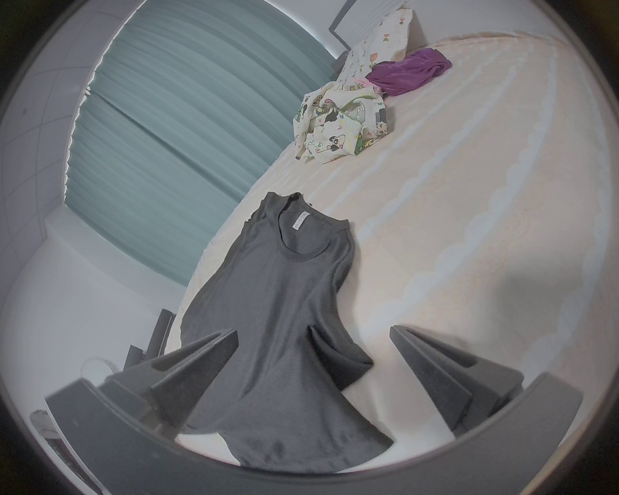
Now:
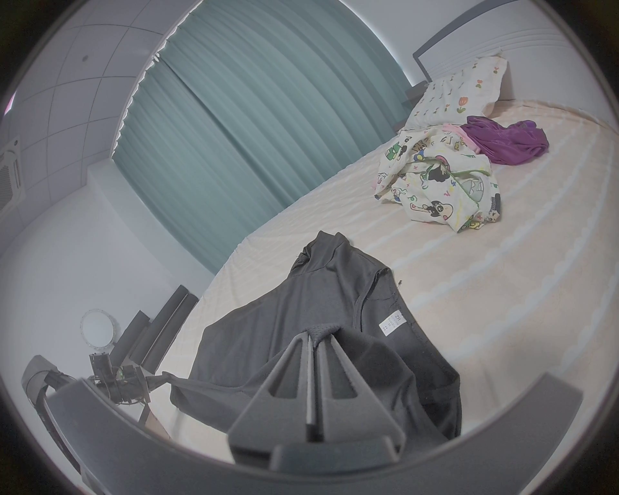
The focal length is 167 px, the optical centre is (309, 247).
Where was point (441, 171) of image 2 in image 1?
[334, 112]
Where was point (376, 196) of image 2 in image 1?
[297, 158]
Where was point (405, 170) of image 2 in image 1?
[312, 126]
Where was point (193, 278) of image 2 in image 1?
[171, 298]
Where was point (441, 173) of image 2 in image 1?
[335, 114]
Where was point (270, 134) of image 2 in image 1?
[209, 135]
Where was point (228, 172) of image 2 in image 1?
[177, 183]
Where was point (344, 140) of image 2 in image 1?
[281, 124]
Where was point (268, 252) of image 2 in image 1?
[224, 242]
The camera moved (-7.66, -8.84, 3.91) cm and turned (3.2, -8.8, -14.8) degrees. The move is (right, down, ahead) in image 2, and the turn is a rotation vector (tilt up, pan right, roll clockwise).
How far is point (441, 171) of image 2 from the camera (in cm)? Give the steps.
Same point in image 1: (334, 112)
Lens distortion: too large to triangulate
Depth by eye ≈ 23.1 cm
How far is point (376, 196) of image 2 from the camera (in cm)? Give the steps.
Same point in image 1: (297, 158)
Lens distortion: too large to triangulate
Depth by eye ≈ 40.4 cm
